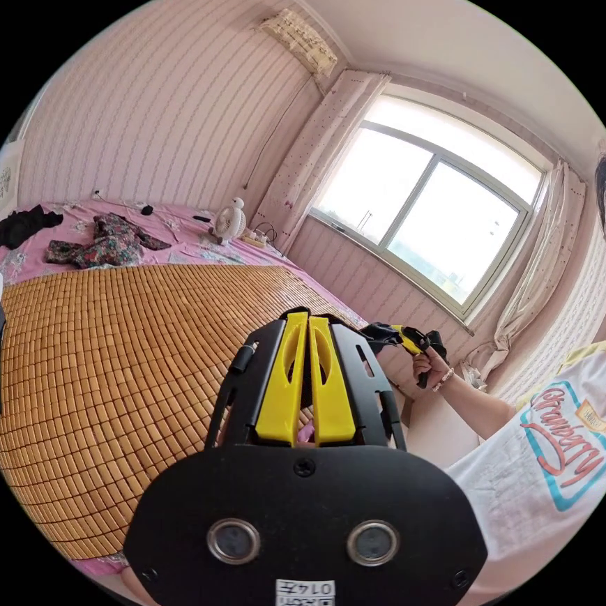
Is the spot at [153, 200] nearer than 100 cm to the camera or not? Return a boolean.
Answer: false
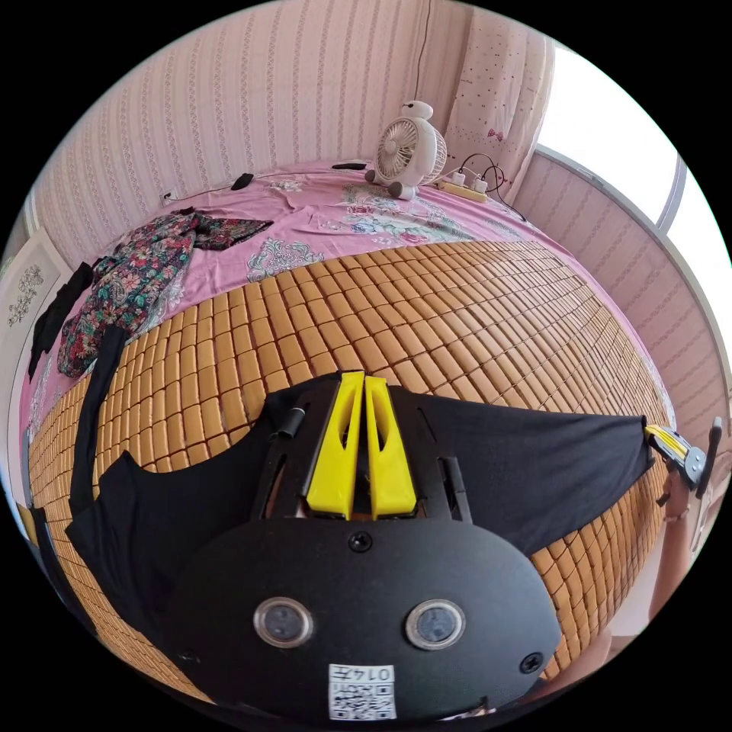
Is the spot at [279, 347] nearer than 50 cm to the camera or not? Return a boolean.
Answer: true
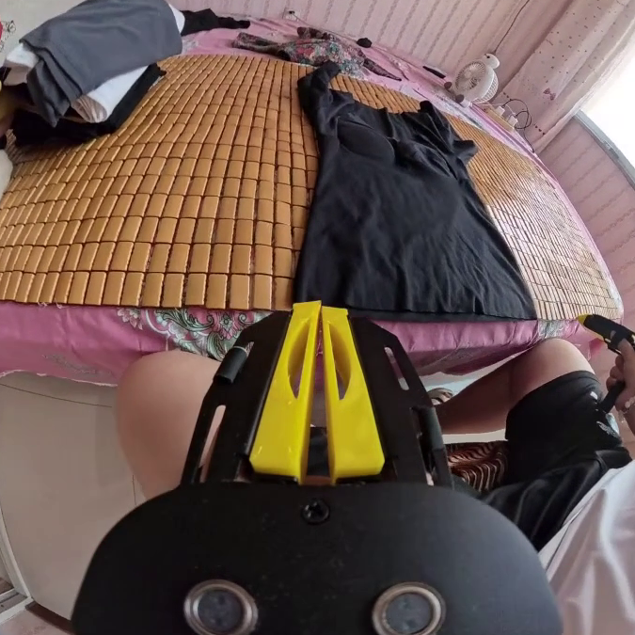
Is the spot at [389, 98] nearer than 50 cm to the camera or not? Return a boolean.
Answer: false
